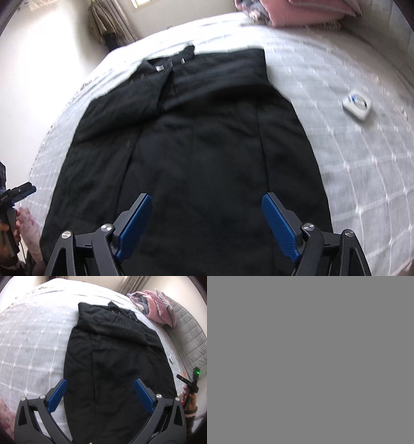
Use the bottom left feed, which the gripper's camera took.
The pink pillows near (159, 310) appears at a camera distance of 65.3 cm.
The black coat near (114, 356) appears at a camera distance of 25.5 cm.
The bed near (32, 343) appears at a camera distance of 18.4 cm.
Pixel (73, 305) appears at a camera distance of 36.8 cm.
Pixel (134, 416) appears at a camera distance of 17.3 cm.
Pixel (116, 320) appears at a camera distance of 35.9 cm.
